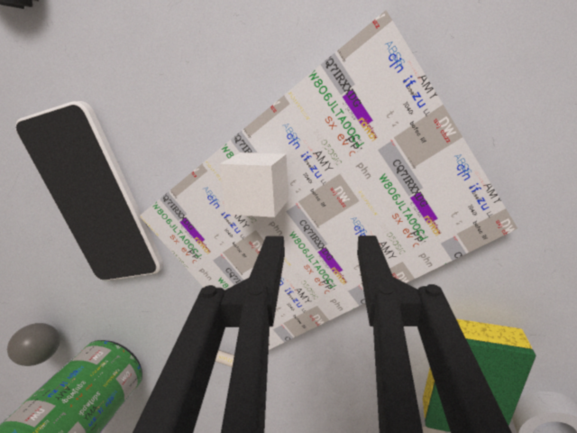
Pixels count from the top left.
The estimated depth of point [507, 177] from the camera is 0.204 m.
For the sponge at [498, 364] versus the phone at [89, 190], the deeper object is the phone.
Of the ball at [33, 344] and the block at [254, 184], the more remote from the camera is the ball.
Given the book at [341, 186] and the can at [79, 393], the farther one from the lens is the can.
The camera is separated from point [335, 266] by 0.248 m.
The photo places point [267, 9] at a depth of 0.207 m.
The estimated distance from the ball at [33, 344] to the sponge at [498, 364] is 0.403 m.
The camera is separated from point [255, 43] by 0.216 m.
